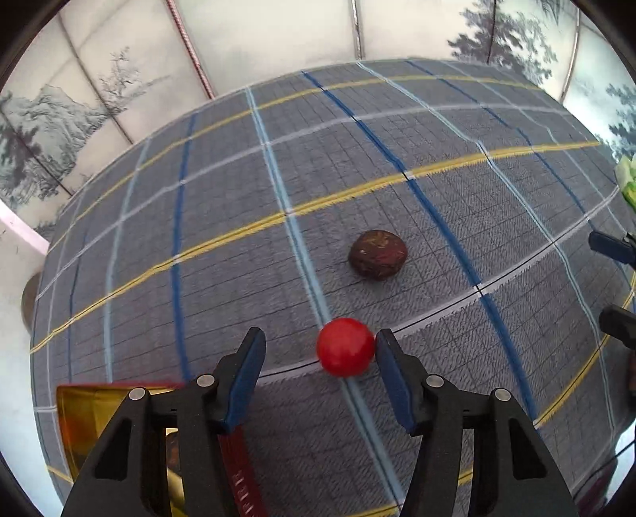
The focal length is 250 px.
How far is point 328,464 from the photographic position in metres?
0.107

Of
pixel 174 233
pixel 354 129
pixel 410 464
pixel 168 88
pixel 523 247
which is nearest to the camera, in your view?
pixel 410 464

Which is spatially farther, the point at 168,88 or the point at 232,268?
the point at 168,88

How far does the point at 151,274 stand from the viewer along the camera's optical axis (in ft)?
0.600

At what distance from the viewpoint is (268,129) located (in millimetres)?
249

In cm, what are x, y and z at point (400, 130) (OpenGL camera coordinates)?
(8.6, 14.6, -21.7)

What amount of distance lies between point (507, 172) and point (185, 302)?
31.9 centimetres

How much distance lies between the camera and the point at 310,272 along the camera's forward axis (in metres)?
0.162

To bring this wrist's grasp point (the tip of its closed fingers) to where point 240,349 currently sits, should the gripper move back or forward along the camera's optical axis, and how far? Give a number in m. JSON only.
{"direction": "back", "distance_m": 0.033}

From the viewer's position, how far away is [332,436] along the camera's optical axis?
115 millimetres

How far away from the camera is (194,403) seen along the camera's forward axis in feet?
0.203

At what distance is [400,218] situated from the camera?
0.556 feet

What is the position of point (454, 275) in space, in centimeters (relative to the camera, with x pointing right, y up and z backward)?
(9.0, -0.4, -14.5)

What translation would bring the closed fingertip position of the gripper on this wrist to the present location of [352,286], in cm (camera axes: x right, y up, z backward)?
(2.2, 2.4, -2.3)

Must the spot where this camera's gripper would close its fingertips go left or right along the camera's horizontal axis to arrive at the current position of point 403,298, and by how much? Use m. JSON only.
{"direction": "right", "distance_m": 0.053}

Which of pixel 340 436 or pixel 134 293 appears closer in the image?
pixel 340 436

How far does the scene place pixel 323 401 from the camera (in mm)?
125

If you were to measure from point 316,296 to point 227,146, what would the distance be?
0.216m

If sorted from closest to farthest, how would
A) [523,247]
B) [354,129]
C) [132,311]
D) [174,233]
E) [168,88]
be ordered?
[523,247] < [132,311] < [174,233] < [354,129] < [168,88]

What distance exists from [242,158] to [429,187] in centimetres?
18.7

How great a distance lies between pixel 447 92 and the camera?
258 mm

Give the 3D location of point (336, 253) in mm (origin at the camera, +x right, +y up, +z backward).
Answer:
(12, 11, -165)

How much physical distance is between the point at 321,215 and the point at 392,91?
24.5 centimetres

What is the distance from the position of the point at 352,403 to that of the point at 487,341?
0.305 ft

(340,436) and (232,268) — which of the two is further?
(232,268)

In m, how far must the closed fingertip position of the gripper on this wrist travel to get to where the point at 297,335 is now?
0.020

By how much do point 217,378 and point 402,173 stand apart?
19.8cm
